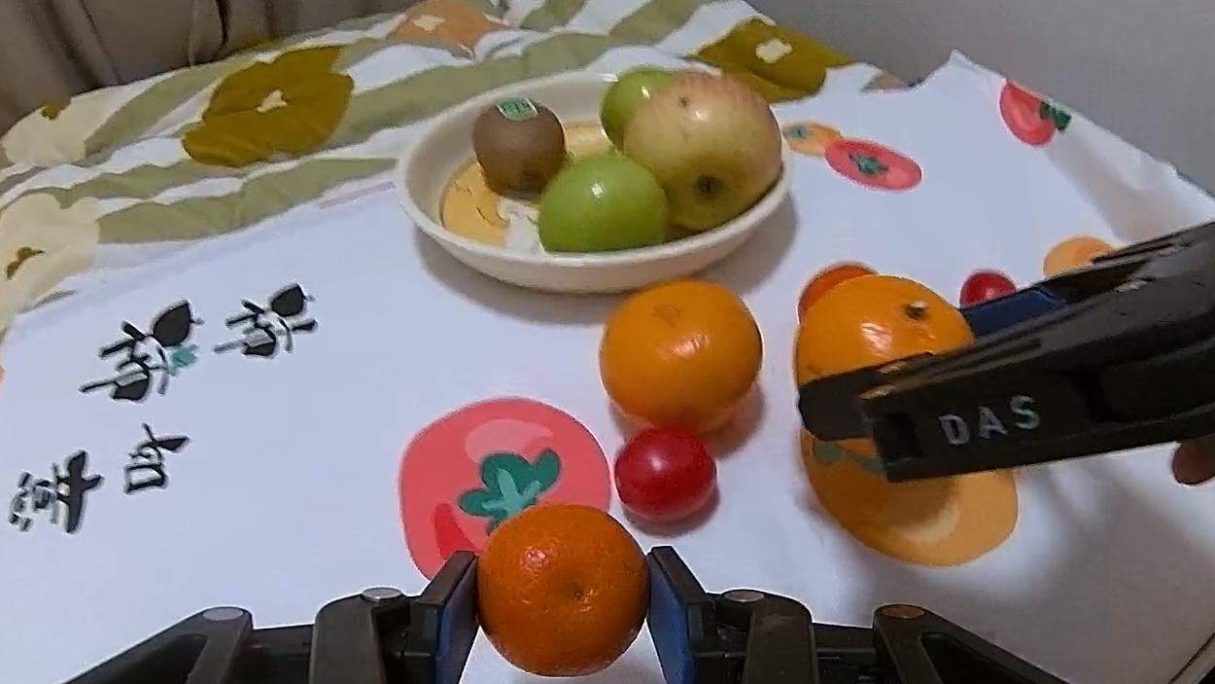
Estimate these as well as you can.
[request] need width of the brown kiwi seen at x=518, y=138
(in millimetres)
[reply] The width across the brown kiwi seen at x=518, y=138 works out to 48 millimetres.
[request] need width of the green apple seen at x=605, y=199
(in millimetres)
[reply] The width across the green apple seen at x=605, y=199 works out to 53 millimetres.
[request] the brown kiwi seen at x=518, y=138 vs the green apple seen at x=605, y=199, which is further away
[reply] Between the green apple seen at x=605, y=199 and the brown kiwi seen at x=518, y=138, the one that lies farther from the camera is the brown kiwi.
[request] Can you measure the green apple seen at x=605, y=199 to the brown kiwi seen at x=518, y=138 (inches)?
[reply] Straight-line distance, the green apple seen at x=605, y=199 to the brown kiwi seen at x=518, y=138: 3.7 inches.
